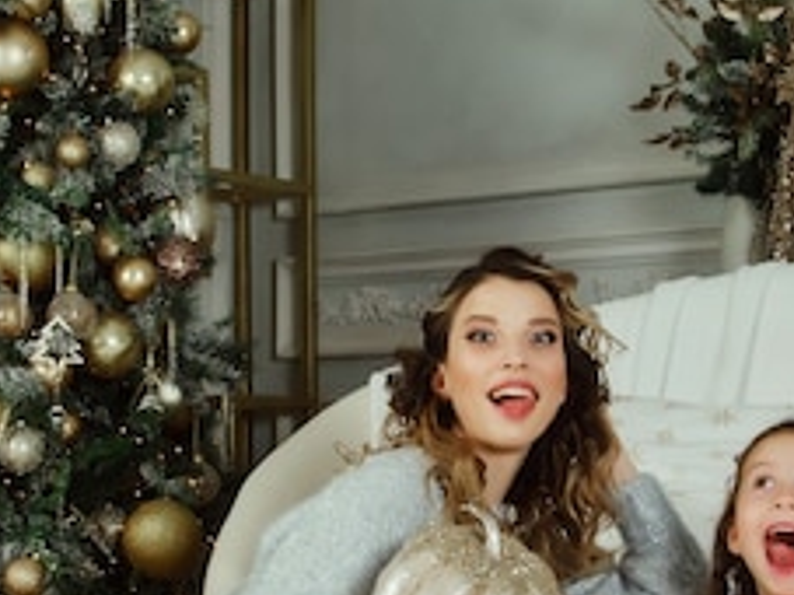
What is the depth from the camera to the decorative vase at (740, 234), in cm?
386.4
